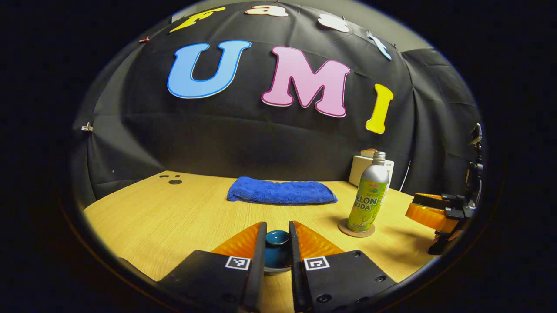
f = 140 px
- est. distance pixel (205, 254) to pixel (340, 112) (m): 0.584
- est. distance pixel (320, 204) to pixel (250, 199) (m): 0.192
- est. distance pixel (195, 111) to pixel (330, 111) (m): 0.505
